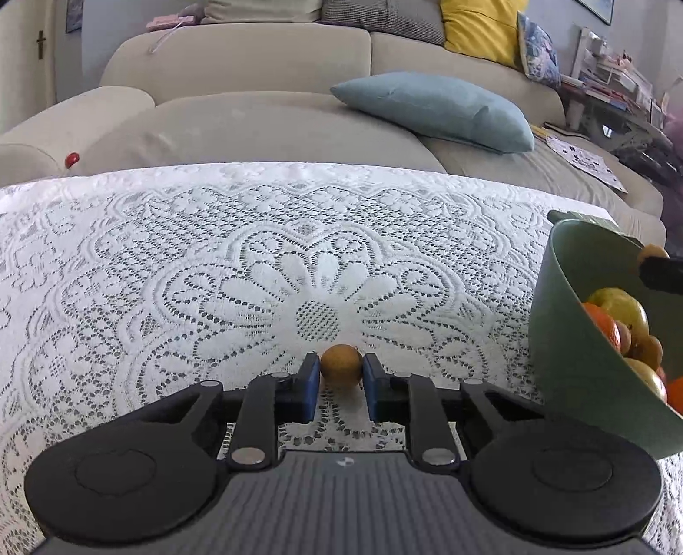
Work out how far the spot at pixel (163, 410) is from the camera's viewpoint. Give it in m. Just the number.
0.075
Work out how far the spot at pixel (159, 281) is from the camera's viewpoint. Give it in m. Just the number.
0.215
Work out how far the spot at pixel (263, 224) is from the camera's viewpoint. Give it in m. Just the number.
0.286
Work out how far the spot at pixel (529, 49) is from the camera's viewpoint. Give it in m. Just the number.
0.959
